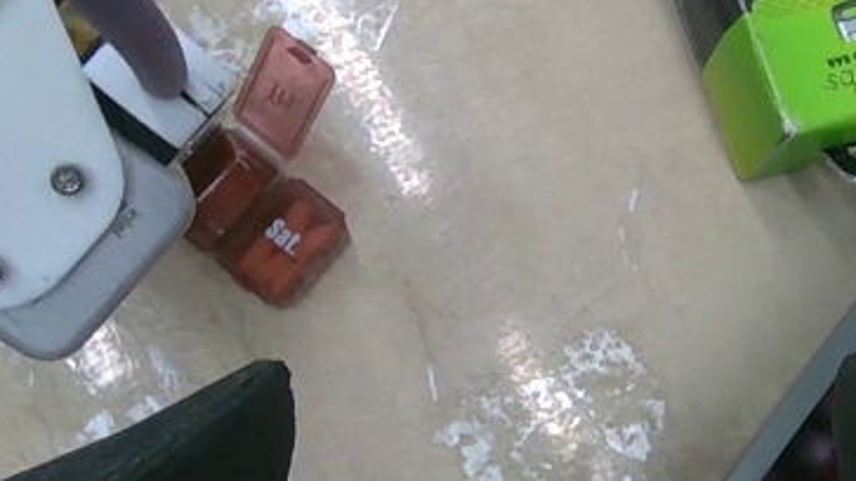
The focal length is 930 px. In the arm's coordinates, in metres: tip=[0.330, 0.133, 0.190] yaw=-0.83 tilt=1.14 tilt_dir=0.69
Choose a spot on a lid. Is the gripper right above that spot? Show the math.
Lid: at (286, 88)
Where the gripper would land: (510, 451)
Offset right in the image: about -0.078 m
Offset up in the image: about 0.113 m
Image right, in the arm's axes = (cos(yaw), sin(yaw)) = (cos(-0.83), sin(-0.83)) = (0.675, -0.738)
Image up, in the arm's axes = (-sin(yaw), cos(yaw)) = (0.738, 0.675)
Move = offset right * image right + offset up * image up = -0.078 * (0.675, -0.738) + 0.113 * (0.738, 0.675) = (0.031, 0.134) m
Goal = tip + move = (0.330, 0.133) + (0.031, 0.134) = (0.361, 0.267) m
Length of the move = sqrt(0.031^2 + 0.134^2) = 0.138 m
Lined up (within 0.02 m)? 0.138 >= 0.02, so no
